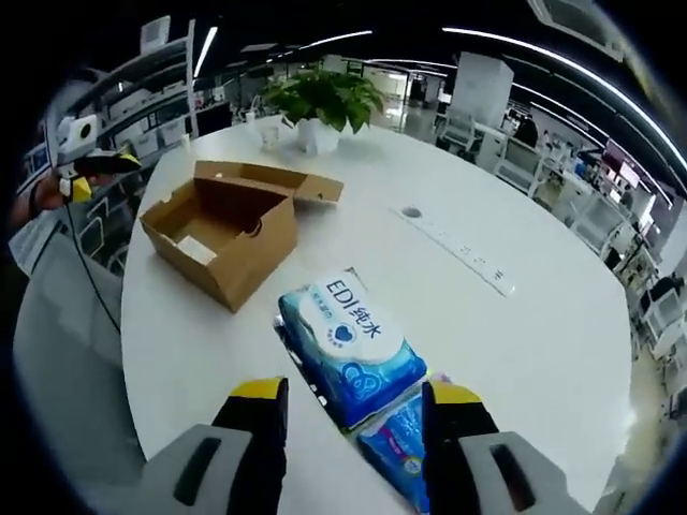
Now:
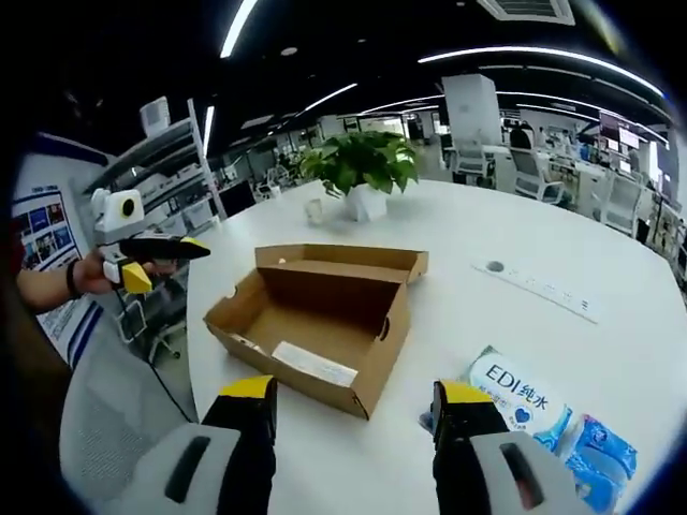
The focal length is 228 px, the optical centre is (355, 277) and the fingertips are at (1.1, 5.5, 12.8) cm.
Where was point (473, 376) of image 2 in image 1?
[315, 284]
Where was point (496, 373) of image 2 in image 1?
[337, 288]
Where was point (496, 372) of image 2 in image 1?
[337, 287]
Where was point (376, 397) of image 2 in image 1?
[244, 292]
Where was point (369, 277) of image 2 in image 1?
[269, 190]
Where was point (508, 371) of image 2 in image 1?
[350, 290]
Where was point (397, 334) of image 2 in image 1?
[276, 241]
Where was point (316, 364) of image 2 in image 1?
[201, 252]
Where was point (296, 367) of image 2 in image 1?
[188, 254]
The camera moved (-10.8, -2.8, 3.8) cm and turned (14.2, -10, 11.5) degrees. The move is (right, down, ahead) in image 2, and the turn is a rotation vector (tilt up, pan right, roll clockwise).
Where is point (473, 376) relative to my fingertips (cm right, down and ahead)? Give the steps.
In image 1: (315, 284)
Lens distortion: too large to triangulate
Depth by eye: about 18.2 cm
Right of the camera: about 11.4 cm
Down from the camera: about 9.5 cm
From the fingertips = (right, down, depth) - fingertips = (11.4, 9.5, 18.2) - (1.1, 5.5, 12.8) = (10.3, 4.0, 5.4) cm
Between the fingers? no
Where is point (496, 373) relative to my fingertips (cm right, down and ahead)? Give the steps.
In image 1: (337, 288)
Lens distortion: too large to triangulate
Depth by eye: about 17.4 cm
Right of the camera: about 13.6 cm
Down from the camera: about 9.3 cm
From the fingertips = (right, down, depth) - fingertips = (13.6, 9.3, 17.4) - (1.1, 5.5, 12.8) = (12.5, 3.8, 4.6) cm
Between the fingers? no
